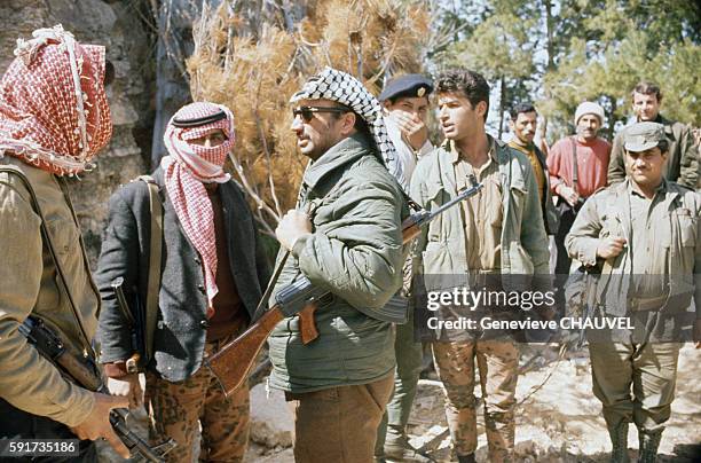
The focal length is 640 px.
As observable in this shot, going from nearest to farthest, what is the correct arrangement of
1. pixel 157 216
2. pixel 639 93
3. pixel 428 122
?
pixel 157 216 < pixel 639 93 < pixel 428 122

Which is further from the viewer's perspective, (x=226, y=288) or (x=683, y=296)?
(x=683, y=296)

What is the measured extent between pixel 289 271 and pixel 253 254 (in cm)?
67

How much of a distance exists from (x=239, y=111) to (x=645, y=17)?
10845mm

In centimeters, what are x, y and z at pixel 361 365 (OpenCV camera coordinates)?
(4, 44, 212)

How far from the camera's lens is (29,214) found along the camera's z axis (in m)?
1.57

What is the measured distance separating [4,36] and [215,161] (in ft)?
8.76

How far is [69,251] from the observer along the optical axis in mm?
1739

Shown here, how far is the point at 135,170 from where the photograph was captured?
17.9 feet

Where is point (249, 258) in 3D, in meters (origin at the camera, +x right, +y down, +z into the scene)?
(-0.45, 0.12, 2.82)

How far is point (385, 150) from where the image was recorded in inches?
89.5

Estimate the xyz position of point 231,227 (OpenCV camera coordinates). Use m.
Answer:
(-0.52, -0.02, 2.81)

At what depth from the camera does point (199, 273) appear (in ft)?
8.70

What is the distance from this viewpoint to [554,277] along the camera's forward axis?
5.93m

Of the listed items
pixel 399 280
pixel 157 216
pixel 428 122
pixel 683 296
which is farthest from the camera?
pixel 428 122

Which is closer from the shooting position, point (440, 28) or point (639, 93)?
point (639, 93)

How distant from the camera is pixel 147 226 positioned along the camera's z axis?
2586mm

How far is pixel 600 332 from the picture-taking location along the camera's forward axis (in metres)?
3.62

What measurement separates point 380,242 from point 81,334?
896 mm

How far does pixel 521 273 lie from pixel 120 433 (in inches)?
84.3

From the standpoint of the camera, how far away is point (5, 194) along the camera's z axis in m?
1.53

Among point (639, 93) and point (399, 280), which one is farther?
point (639, 93)

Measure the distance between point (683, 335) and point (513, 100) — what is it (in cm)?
1577
